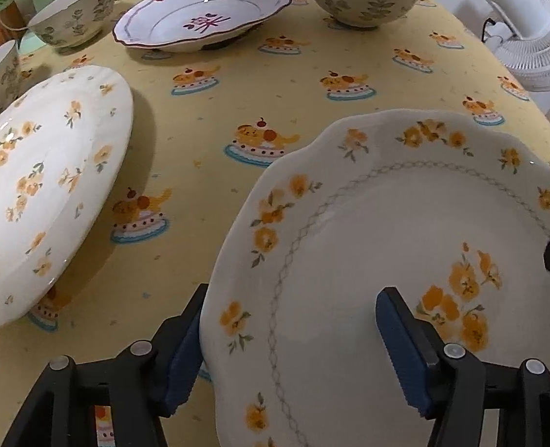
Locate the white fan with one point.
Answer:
(538,37)

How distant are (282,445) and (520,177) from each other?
17.7cm

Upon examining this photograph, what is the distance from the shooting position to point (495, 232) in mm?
130

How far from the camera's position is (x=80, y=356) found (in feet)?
0.397

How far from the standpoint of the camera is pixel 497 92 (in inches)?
7.79

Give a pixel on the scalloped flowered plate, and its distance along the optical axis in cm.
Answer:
(391, 222), 13.5 cm

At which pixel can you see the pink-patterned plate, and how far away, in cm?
(206,13), 25.6 cm

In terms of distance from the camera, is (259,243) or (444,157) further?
(444,157)

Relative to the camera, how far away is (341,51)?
21.8 centimetres

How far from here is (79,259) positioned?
0.476ft

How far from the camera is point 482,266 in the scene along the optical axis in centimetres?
12.6

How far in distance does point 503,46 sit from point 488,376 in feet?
2.201

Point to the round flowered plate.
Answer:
(36, 183)

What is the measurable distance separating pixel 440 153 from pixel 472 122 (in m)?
0.028

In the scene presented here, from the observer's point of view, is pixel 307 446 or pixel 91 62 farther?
pixel 91 62

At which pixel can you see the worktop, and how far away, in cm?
(221, 105), 19.1 cm

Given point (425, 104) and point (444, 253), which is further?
point (425, 104)

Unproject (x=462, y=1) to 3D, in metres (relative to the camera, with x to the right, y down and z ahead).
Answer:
(0.432, -0.525, 0.455)

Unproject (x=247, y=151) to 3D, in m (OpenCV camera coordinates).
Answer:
(-0.017, -0.042, 0.171)

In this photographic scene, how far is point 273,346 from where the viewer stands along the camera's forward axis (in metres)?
0.108

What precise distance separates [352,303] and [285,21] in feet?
0.871

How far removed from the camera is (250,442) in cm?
8.0
